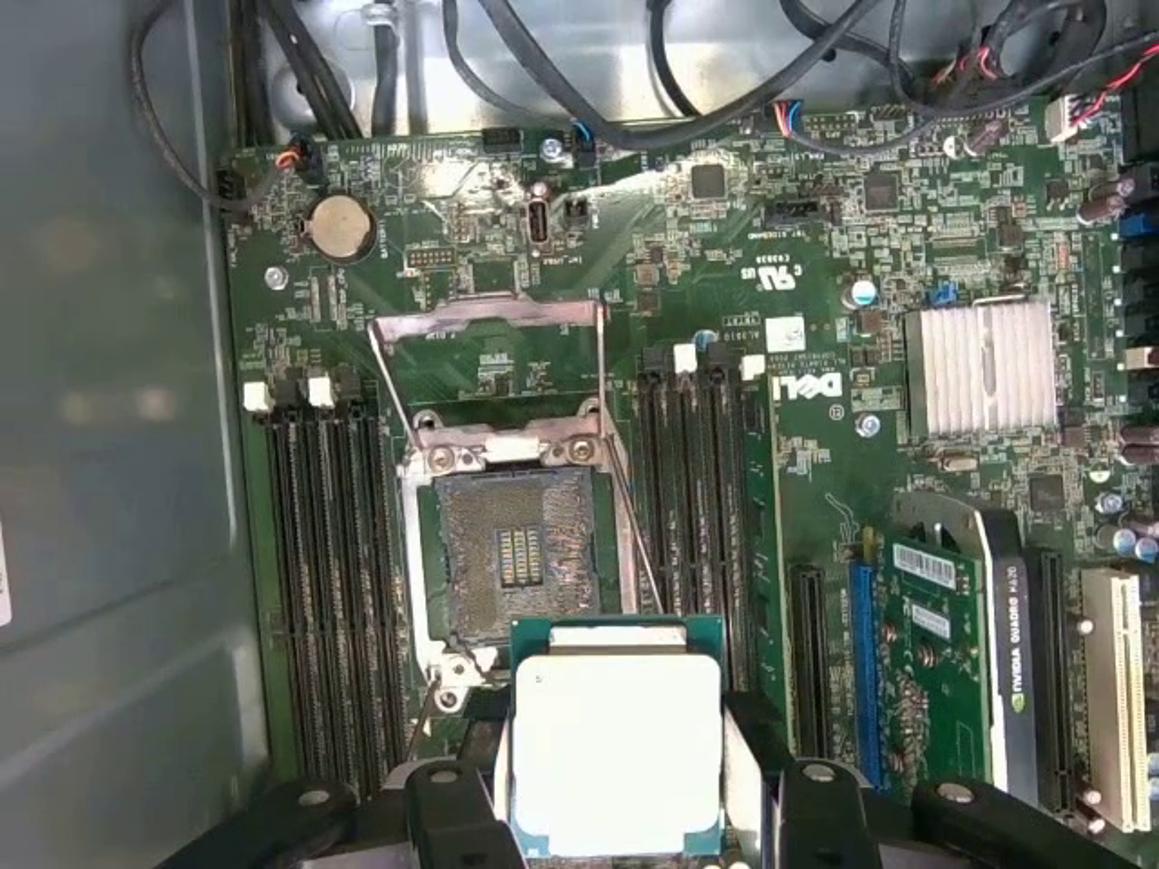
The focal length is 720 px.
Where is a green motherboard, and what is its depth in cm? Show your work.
Pixel: (714, 303)
Opposite edges: (249, 484), (1114, 441)
Apparent span = √((1114 - 249)² + (484 - 441)²) = 866 px
Real span ≈ 29.8 cm
Distance = focal length · real span / apparent span = 720 · 29.8 / 866 = 24.8 cm
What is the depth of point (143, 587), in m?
0.186
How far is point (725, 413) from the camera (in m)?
0.238
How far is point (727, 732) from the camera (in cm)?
13.6
